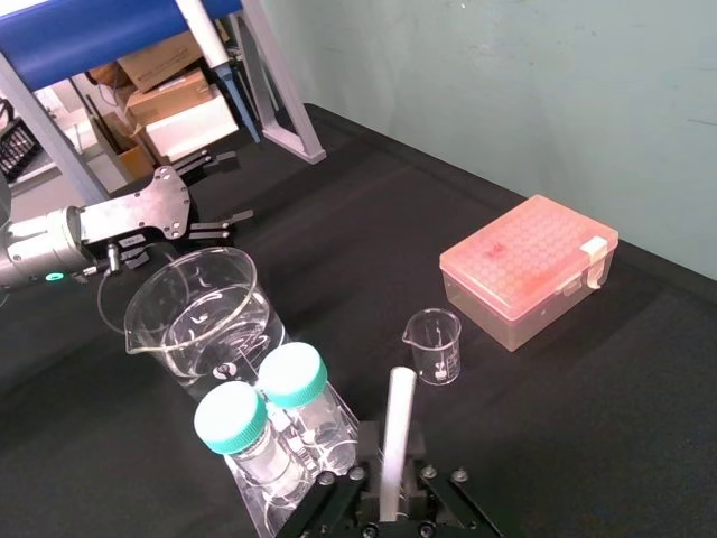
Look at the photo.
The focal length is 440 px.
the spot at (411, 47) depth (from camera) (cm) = 91
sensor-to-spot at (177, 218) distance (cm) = 39
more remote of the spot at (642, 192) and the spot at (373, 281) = spot at (642, 192)
